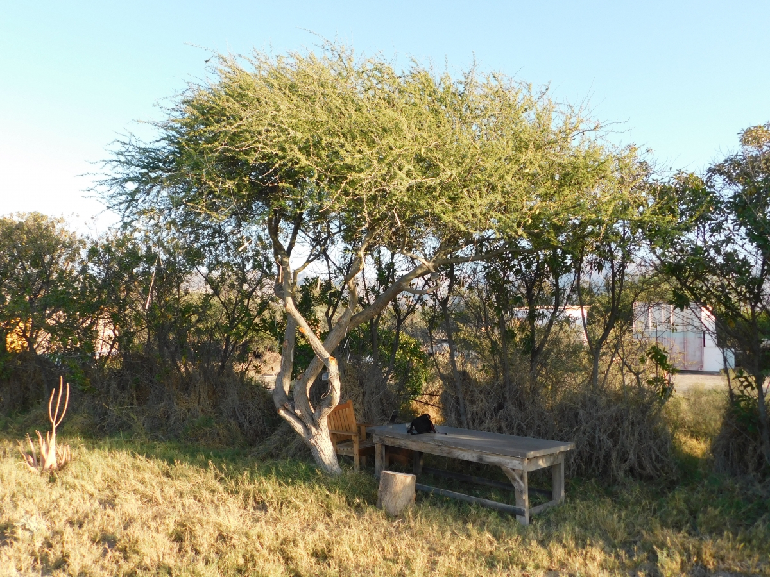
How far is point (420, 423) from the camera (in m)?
7.383
